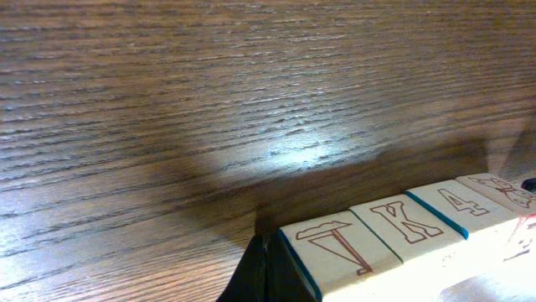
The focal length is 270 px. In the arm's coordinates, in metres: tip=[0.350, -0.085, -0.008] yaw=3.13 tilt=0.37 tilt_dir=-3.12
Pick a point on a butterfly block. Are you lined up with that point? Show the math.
Butterfly block: at (481, 219)
Spot straight below the gripper: (262, 239)
Gap right in the image ≈ 0.078 m
Gap up in the image ≈ 0.006 m
Image right, in the arm's axes = (cos(yaw), sin(yaw)) = (cos(3.13), sin(3.13)) = (-1.000, 0.012)
Image up, in the arm's axes = (-sin(yaw), cos(yaw)) = (-0.012, -1.000)
Move = gap right × image right + gap up × image up = 0.078 × (-1.000, 0.012) + 0.006 × (-0.012, -1.000) = (-0.078, -0.005) m
New position = tip + move = (0.350, -0.085) + (-0.078, -0.005) = (0.272, -0.090) m
Length of the move = √((-0.078)² + (-0.005)²) = 0.078 m
Lined up (within 0.02 m)? 0.078 ≥ 0.02, so no
